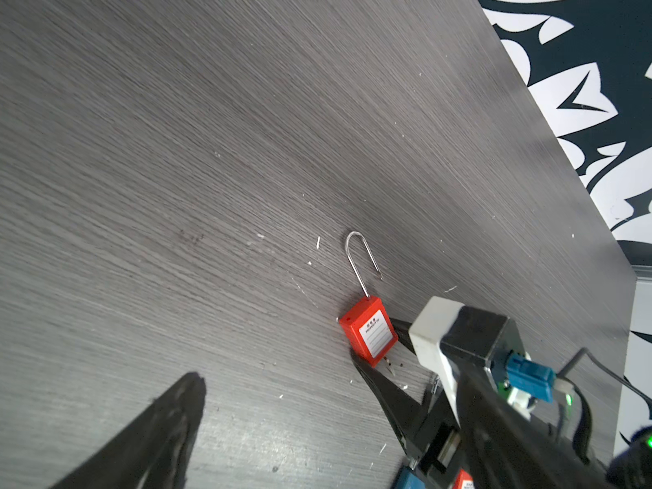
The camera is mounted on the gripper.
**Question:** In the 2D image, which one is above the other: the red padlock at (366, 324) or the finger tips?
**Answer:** the red padlock at (366, 324)

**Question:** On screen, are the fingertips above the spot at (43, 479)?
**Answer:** yes

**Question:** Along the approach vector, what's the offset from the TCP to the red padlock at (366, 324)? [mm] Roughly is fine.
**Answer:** 118

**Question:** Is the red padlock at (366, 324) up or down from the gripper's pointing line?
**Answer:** down

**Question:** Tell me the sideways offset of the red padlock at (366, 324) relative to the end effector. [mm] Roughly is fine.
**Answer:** right by 37

